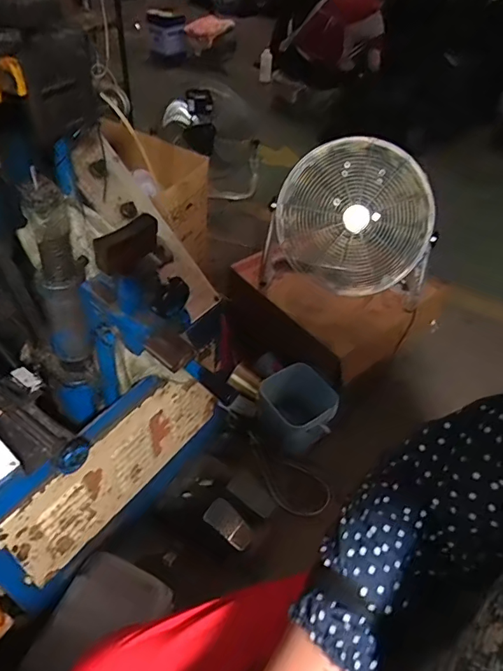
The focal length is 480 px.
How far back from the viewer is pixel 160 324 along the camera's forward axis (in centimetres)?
67.2

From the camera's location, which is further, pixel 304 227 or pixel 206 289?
pixel 304 227

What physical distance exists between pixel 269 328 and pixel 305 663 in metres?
1.426

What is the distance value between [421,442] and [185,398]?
2.659ft

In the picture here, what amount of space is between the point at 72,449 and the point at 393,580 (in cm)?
58.8

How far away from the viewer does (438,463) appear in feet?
1.172

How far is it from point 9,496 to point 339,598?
62.0 centimetres

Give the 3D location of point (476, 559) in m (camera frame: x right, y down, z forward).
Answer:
(0.160, 0.159, 0.340)

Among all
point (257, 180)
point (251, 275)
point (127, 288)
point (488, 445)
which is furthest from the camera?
point (257, 180)

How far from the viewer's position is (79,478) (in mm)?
917

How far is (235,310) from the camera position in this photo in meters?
1.712

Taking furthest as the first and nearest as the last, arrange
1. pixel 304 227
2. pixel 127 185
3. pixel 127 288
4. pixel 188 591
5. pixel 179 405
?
pixel 304 227, pixel 188 591, pixel 179 405, pixel 127 185, pixel 127 288

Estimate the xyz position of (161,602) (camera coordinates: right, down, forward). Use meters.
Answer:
(-0.200, 0.594, 1.066)

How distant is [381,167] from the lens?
61.09 inches

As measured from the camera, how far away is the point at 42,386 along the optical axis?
0.932 metres

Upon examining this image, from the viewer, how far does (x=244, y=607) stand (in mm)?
523

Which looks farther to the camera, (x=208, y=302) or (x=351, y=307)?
(x=351, y=307)

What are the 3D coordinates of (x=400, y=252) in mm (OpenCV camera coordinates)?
(490, -273, 1576)

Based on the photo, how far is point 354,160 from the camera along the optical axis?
5.129 ft

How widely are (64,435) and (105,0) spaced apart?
1.634 m

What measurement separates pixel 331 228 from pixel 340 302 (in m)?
0.292

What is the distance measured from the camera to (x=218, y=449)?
1.578 m
